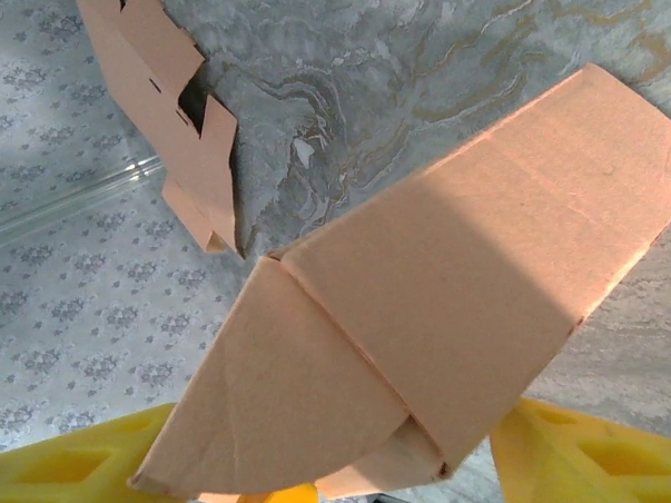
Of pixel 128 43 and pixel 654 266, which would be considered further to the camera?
pixel 128 43

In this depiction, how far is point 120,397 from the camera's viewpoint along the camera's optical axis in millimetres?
684

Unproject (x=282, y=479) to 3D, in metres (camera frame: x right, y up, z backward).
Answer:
(-0.008, -0.035, -0.066)

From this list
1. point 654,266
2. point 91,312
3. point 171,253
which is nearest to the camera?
point 654,266

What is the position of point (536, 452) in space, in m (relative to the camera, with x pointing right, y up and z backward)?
(0.034, -0.034, -0.072)

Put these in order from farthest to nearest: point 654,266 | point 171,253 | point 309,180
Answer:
point 171,253 > point 309,180 > point 654,266

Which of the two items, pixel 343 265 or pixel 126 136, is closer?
pixel 343 265

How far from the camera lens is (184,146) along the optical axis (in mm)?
417

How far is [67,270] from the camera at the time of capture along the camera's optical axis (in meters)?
0.747

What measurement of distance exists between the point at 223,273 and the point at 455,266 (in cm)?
63.6

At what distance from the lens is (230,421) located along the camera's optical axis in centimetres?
6.9

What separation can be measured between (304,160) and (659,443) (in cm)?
23.5

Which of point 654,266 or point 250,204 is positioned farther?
point 250,204

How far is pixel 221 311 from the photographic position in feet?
2.542

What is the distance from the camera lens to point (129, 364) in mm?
707

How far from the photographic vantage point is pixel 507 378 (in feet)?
0.232

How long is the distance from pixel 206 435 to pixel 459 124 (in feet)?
0.451

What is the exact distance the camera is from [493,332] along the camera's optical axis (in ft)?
0.241

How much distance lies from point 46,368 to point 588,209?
802 millimetres

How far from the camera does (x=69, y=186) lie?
2.550ft

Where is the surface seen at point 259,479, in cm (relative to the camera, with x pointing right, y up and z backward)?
(-1.2, -3.5, -6.6)

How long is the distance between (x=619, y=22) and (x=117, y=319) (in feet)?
2.570

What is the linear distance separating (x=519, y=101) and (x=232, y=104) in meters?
0.236
